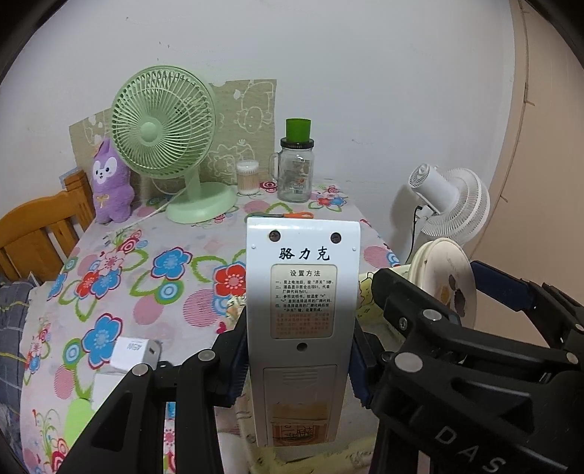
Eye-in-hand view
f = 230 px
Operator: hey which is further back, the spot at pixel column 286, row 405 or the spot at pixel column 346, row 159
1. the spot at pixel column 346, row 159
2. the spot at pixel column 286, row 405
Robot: 1
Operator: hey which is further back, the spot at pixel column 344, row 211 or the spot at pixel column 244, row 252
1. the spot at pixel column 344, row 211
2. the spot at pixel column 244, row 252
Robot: 1
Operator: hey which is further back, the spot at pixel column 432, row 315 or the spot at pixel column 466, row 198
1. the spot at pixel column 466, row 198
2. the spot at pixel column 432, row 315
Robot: 1
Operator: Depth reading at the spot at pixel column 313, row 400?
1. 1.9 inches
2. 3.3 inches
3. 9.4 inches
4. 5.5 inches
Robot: 2
